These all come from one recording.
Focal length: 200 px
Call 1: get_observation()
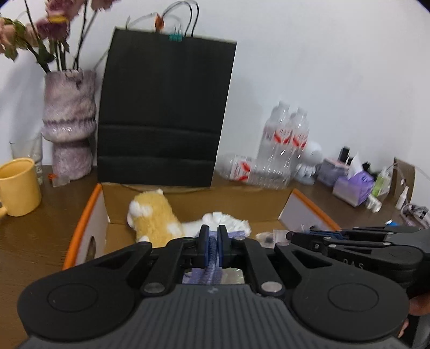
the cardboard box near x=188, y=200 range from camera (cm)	29.8
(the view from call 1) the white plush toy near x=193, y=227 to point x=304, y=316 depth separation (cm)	19.9
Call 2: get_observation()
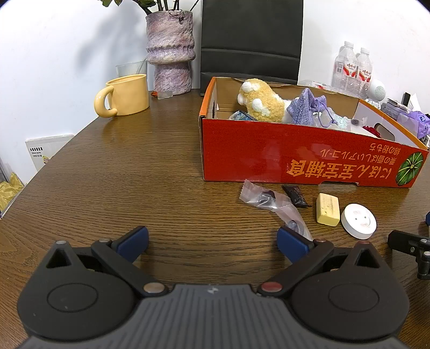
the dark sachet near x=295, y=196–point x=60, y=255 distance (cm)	19.4
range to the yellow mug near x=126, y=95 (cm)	36.2
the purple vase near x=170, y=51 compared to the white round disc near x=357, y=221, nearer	white round disc
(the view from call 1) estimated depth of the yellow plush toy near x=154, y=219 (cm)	22.1
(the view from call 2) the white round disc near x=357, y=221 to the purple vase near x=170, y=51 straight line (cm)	50.6
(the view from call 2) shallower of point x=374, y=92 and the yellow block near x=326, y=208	yellow block near x=326, y=208
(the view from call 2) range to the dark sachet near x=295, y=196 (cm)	18.7
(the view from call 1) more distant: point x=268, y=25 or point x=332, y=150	point x=332, y=150
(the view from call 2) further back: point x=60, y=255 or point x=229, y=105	point x=229, y=105
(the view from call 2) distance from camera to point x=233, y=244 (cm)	15.2
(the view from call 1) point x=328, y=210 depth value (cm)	45.6
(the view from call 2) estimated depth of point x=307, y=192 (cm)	19.9
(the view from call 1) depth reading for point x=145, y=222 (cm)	21.7
